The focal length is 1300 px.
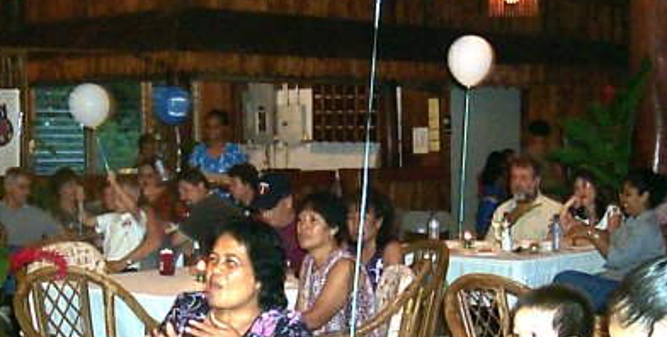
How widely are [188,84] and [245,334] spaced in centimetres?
851

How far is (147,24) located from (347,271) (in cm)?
731

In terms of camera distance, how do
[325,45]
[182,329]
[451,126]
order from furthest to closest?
[451,126] > [325,45] > [182,329]

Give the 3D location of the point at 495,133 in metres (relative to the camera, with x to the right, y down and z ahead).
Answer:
(2.03, -0.44, 16.27)

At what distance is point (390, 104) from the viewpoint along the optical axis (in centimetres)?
1463

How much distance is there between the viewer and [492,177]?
1143 centimetres

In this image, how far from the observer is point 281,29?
12.8 metres

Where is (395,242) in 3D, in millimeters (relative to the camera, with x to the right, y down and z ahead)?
(290, 345, 6073)

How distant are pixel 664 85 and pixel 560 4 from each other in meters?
7.56

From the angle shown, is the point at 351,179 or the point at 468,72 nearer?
the point at 468,72

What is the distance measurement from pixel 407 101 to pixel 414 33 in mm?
1025

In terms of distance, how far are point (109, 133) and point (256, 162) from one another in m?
1.58

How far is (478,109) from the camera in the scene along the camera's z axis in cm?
1600

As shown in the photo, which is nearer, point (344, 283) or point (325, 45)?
point (344, 283)

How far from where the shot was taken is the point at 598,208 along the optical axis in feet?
32.2

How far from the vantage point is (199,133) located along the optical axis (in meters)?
13.3

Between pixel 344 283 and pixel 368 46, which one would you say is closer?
pixel 344 283

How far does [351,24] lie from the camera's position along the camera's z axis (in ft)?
45.1

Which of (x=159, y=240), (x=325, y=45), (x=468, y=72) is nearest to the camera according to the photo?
(x=159, y=240)

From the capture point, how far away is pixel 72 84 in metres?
13.4

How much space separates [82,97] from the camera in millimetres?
10330

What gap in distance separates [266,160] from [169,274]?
24.0ft

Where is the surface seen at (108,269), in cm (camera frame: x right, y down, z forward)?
(-125, 56, 716)
